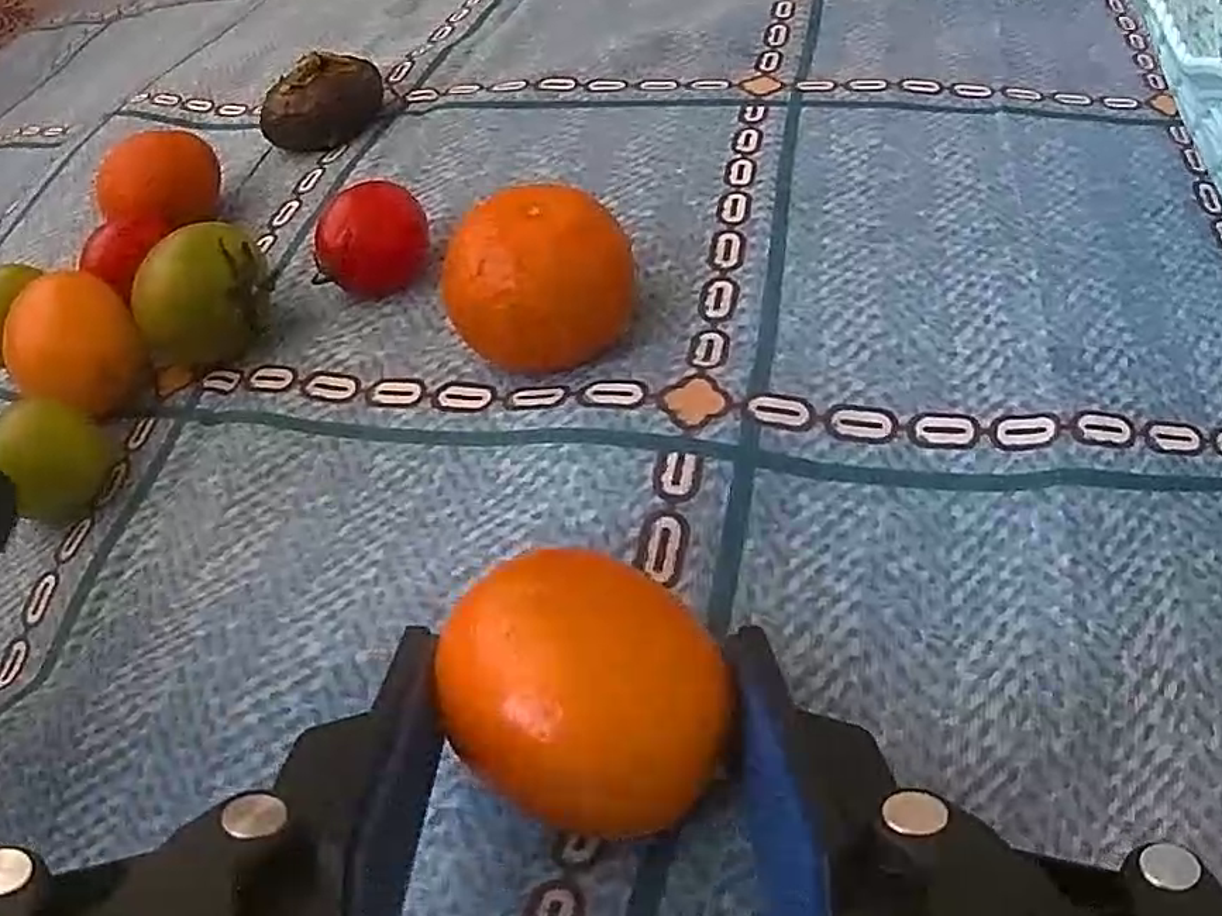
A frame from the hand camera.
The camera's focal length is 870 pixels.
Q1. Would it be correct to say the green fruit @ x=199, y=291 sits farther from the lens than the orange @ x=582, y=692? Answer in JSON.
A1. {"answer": "yes"}

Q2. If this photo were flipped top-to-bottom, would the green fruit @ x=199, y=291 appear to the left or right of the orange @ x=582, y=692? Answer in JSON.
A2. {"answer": "left"}

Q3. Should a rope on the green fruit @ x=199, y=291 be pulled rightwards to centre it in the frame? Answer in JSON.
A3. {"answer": "yes"}

